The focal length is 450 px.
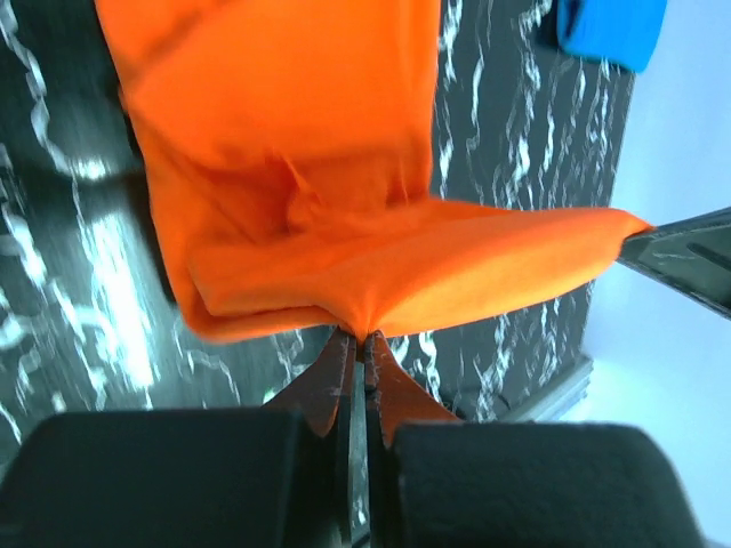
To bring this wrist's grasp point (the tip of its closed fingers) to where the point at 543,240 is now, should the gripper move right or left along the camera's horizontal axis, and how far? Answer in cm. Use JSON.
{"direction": "right", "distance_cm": 8.5}

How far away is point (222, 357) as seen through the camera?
295 mm

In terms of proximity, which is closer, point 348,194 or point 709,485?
point 348,194

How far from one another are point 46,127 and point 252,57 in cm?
10.6

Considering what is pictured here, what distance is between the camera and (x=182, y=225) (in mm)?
242

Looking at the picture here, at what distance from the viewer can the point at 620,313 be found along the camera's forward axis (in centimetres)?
75.2

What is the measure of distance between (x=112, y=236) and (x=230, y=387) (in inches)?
5.07

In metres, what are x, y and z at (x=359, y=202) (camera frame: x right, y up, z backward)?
(-0.005, 0.050, -0.294)

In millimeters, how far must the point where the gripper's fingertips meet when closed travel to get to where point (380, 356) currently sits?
40

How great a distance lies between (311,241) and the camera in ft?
0.845

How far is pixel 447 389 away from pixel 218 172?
35.7cm

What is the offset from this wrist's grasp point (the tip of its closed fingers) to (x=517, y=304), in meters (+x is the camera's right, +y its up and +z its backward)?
(0.073, 0.007, -0.059)

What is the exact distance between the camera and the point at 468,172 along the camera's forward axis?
41.1cm

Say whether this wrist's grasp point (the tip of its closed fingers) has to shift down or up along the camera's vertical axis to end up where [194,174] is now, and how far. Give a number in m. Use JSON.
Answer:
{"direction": "up", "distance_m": 0.076}

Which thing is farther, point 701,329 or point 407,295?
point 701,329

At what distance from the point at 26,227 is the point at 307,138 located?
15.2 cm

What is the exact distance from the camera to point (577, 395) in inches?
31.88

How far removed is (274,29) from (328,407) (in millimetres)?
232

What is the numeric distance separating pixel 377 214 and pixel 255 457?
0.265m

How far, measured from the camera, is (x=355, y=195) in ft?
0.961

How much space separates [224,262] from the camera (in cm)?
24.3

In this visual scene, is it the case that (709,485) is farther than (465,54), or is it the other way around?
(709,485)

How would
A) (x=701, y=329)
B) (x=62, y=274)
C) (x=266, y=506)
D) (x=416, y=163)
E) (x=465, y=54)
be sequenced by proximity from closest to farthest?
(x=266, y=506)
(x=62, y=274)
(x=416, y=163)
(x=465, y=54)
(x=701, y=329)

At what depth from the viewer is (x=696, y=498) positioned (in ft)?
2.446

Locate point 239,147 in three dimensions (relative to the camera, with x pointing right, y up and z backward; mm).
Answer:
(-72, 73, -249)

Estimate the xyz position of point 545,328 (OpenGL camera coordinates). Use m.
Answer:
(0.251, -0.071, -0.626)

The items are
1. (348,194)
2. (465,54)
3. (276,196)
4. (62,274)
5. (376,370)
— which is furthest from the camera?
(465,54)
